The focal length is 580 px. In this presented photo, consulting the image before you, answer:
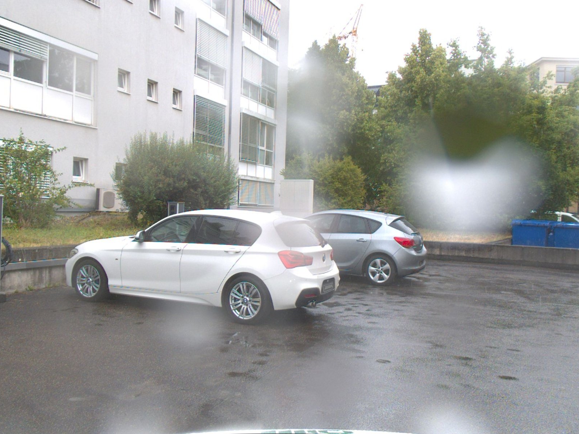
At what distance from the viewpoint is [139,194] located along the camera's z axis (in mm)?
15012

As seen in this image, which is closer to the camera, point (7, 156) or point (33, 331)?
point (33, 331)

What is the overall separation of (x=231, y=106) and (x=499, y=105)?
1209 cm

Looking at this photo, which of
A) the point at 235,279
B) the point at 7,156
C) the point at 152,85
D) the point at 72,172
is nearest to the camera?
the point at 235,279

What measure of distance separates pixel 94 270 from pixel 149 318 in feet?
4.76

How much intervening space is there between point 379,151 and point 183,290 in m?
37.3

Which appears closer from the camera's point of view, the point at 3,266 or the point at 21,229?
the point at 3,266

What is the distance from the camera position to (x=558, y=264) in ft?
51.4

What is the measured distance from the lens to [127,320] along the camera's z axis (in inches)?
307

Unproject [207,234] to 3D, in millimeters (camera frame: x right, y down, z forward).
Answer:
(-1132, 238, 8075)

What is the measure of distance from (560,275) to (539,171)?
36.5 feet

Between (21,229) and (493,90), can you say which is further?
(493,90)

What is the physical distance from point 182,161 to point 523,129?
48.1 feet

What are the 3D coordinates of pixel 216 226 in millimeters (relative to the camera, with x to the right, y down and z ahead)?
(-1015, 128, 8081)

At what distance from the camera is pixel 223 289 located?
7.82m

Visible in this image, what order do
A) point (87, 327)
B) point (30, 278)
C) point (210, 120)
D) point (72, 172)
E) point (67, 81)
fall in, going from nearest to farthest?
1. point (87, 327)
2. point (30, 278)
3. point (72, 172)
4. point (67, 81)
5. point (210, 120)

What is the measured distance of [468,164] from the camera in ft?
80.6

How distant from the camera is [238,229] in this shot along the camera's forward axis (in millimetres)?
7747

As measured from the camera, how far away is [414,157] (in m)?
26.7

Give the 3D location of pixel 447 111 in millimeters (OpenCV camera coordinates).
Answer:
(6907, -4413, 25673)

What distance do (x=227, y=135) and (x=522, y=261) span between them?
49.8 feet

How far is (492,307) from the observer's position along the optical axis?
32.6ft

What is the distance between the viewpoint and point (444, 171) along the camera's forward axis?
24.8m
